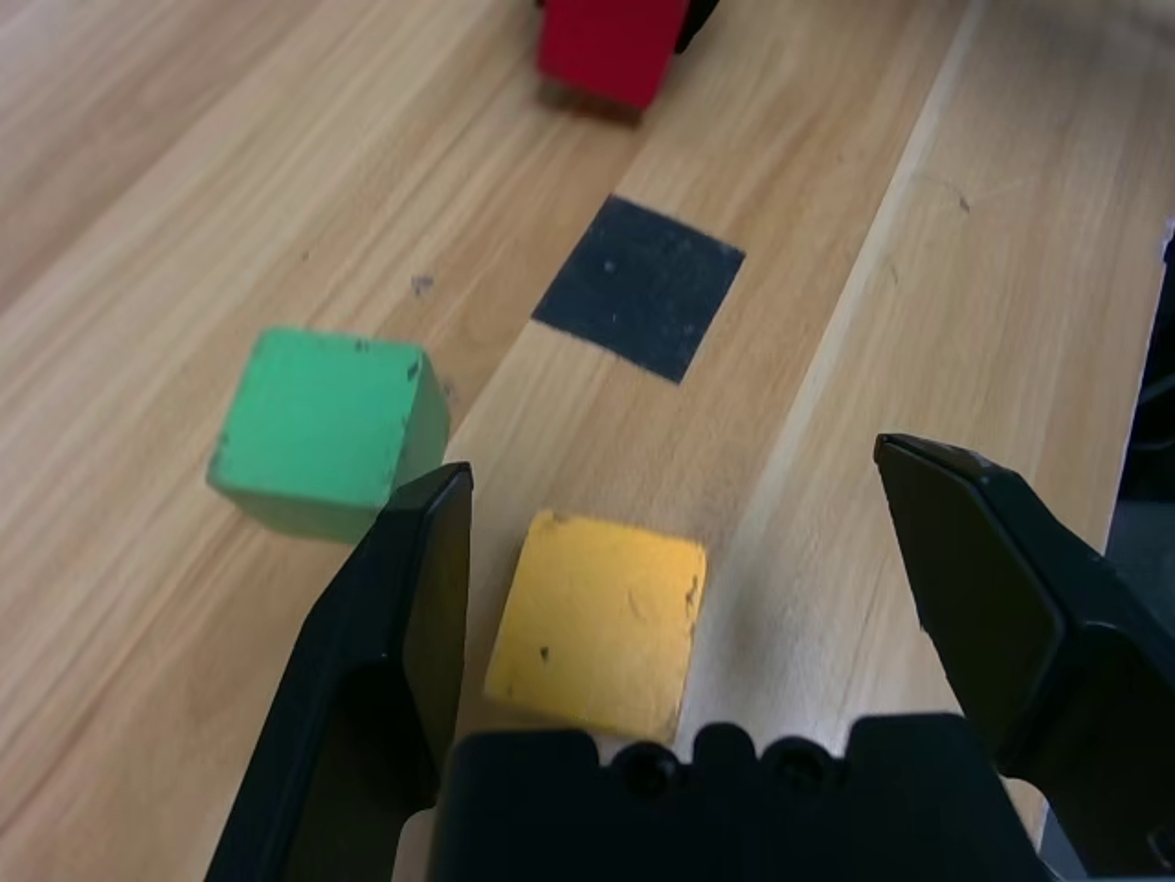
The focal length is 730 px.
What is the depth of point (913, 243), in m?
0.23
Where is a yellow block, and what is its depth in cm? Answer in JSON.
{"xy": [593, 644], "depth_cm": 14.6}
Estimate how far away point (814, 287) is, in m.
0.23
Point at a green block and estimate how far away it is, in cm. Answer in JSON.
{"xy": [336, 421], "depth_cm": 16.3}
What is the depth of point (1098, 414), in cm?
21.2
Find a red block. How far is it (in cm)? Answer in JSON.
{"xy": [606, 46], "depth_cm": 21.3}
